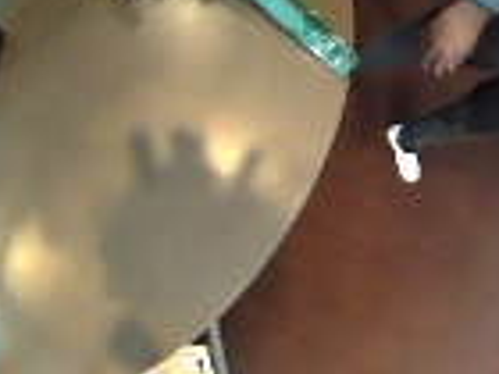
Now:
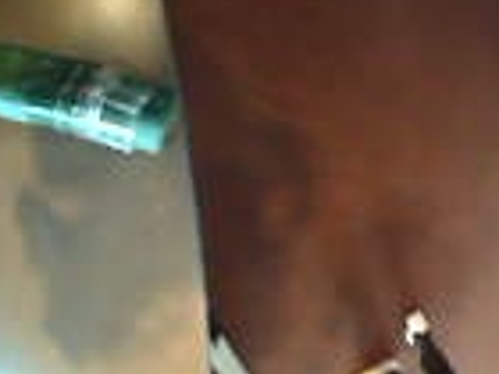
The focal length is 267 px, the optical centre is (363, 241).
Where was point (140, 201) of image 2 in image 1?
[325, 93]
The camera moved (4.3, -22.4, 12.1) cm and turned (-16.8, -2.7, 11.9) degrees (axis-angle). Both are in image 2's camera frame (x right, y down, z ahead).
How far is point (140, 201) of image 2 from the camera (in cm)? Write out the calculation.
Match in image 1: (325, 93)
Lens distortion: too large to triangulate
Depth by eye ≈ 11.8 cm
